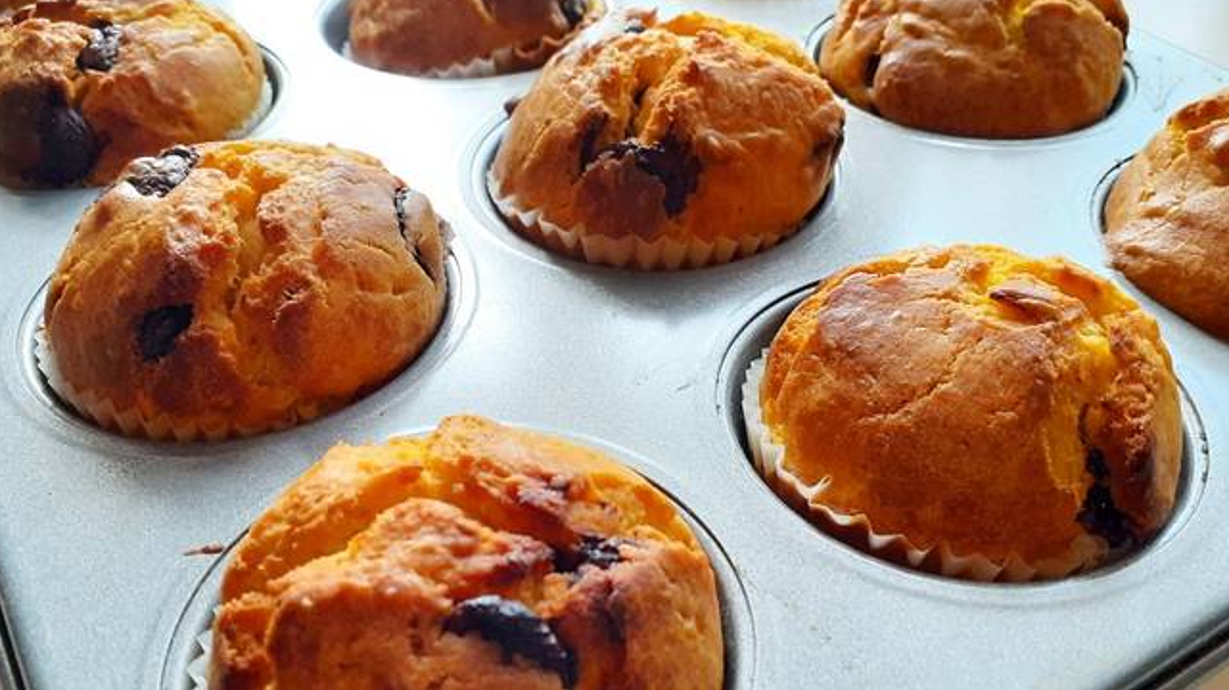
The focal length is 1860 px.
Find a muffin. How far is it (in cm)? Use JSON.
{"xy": [463, 662], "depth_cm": 21.8}
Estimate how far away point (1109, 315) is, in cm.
27.5
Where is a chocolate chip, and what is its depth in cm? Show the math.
Location: (514, 633)
Edge pixels: (455, 606), (578, 666)
Size in the image = sqrt((578 - 455)^2 + (666 - 606)^2) = 137 px
True size ≈ 1.6 cm
Distance from the camera = focal length * true size / size in the image = 1860 * 1.6 / 137 = 21.7 cm
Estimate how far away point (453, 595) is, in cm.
22.3
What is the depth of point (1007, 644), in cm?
24.2
